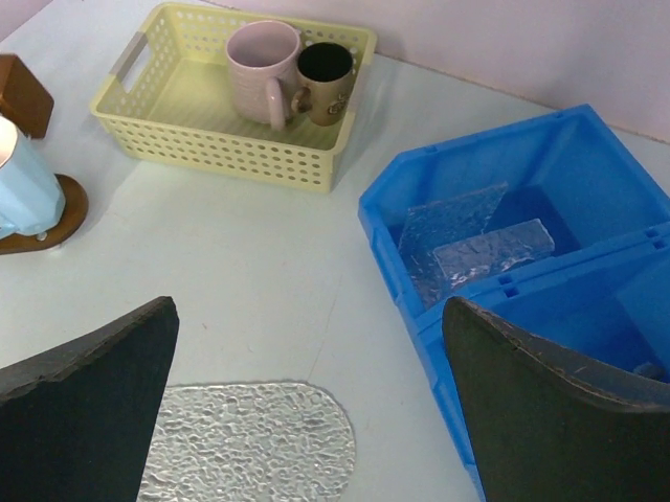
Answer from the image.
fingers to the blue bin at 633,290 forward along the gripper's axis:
16 cm
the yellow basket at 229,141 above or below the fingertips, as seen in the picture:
above
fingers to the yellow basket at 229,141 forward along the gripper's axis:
32 cm
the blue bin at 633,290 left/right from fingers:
31 cm to the right
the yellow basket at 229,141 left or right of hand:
left
